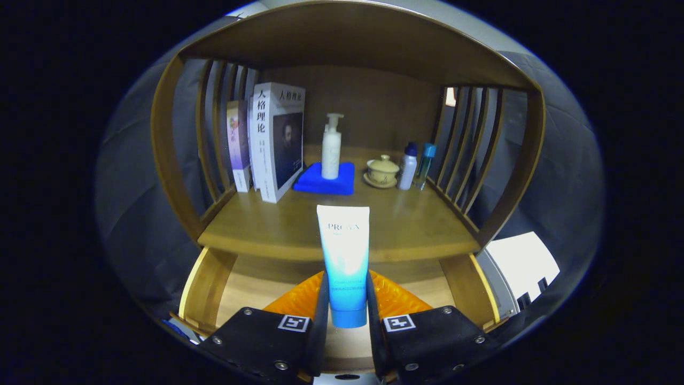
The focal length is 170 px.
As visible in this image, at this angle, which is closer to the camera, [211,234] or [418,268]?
[211,234]

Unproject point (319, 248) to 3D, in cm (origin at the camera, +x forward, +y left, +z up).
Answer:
(25.1, 4.0, -8.4)

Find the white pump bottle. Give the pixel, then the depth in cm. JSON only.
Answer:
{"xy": [331, 147], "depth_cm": 37.6}

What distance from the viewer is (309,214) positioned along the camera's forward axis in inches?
12.59

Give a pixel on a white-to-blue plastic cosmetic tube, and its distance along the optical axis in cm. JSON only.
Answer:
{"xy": [343, 259], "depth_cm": 12.6}

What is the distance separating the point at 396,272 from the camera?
0.337 meters

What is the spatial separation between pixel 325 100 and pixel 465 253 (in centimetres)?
51.4

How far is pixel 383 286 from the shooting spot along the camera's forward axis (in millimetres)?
112

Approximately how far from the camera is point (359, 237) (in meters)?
0.125

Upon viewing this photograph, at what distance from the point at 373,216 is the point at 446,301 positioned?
0.274 m

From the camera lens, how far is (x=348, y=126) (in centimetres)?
44.4

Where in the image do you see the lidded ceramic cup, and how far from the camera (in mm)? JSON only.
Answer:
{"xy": [382, 171], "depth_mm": 392}

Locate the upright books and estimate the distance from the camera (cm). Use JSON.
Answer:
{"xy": [272, 141], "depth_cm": 27.3}

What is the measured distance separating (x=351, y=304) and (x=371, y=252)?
13.8cm

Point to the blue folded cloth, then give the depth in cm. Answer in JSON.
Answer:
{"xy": [324, 182], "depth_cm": 39.2}

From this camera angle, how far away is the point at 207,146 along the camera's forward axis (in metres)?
0.222

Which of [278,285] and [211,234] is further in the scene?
[278,285]

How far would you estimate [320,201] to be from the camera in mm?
359

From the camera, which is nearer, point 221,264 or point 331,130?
point 221,264

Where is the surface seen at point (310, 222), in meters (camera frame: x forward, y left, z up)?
(0.300, 0.064, -0.047)

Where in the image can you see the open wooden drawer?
(206, 286)

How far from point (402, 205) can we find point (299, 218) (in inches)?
8.58

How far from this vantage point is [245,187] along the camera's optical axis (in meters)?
0.356
